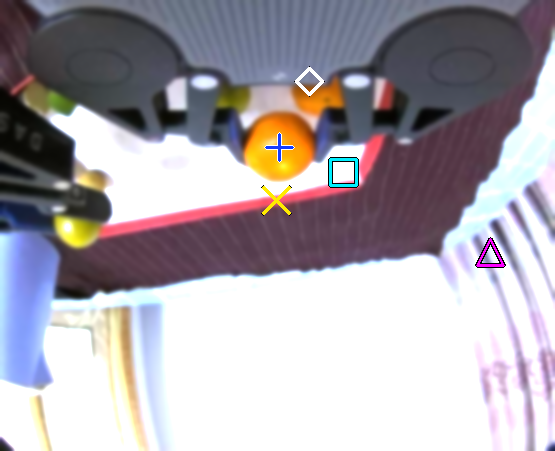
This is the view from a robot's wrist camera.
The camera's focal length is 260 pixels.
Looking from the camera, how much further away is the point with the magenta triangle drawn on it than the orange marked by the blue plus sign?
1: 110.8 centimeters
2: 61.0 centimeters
2
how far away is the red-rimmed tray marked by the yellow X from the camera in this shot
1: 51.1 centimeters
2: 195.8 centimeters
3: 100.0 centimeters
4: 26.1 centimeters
4
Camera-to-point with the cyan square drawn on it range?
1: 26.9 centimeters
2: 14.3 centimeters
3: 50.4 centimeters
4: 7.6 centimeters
1
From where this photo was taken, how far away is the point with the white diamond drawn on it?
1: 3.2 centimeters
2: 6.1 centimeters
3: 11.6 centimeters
2
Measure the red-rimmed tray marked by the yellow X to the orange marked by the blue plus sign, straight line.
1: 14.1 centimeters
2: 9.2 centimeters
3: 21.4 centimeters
1
